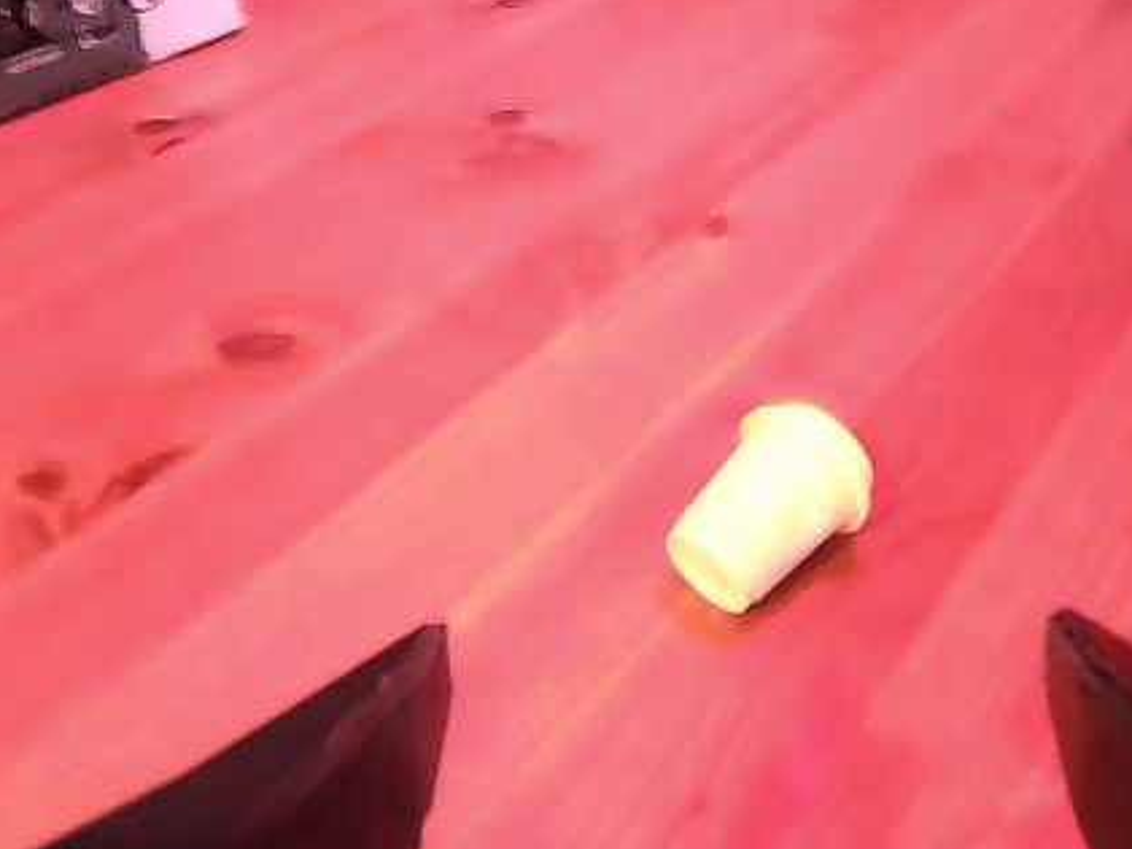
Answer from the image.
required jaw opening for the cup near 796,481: 2.8cm.
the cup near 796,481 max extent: 5.1cm.
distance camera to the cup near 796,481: 27.5cm.
